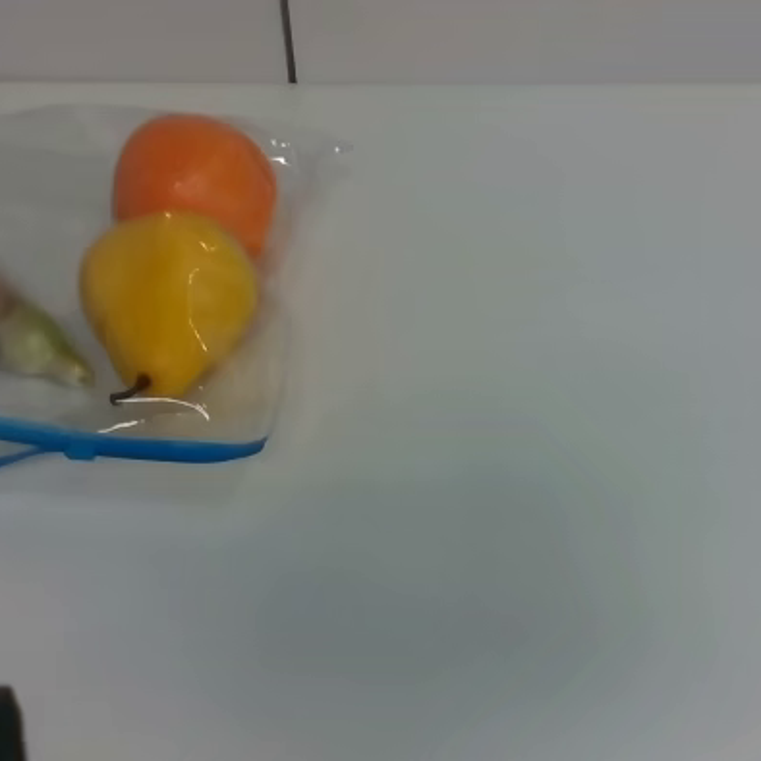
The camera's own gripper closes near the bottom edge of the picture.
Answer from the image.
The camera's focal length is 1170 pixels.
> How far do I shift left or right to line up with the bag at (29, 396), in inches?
Left 6.4in
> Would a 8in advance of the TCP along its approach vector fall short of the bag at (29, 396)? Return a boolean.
True
